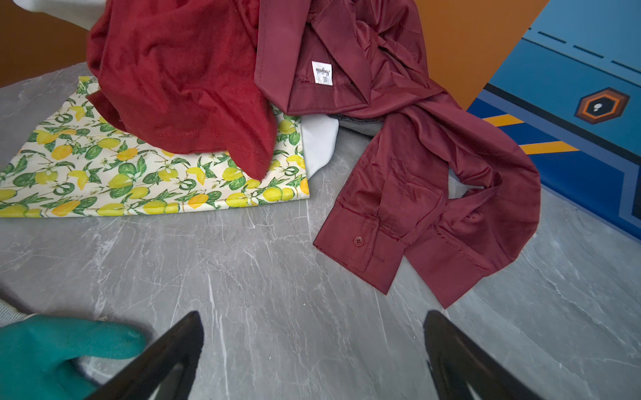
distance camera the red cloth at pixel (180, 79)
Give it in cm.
roughly 25.5cm
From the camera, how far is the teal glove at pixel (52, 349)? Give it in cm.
roughly 17.1cm
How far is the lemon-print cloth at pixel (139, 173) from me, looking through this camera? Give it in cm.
roughly 28.1cm
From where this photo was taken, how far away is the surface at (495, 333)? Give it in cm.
roughly 23.9cm
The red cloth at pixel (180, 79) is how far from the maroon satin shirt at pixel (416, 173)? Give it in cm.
roughly 30.8cm
